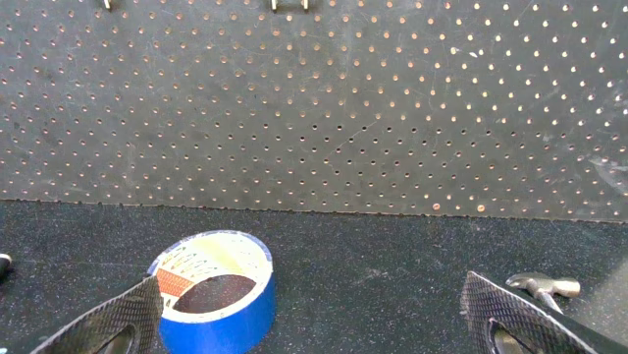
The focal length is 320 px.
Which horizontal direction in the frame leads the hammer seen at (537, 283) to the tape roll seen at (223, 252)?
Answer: left
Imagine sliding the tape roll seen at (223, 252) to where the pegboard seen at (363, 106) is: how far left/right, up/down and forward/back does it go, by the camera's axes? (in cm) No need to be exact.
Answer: right 13 centimeters / up 14 centimeters / forward 4 centimeters
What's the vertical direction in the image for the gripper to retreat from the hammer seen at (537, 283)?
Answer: up
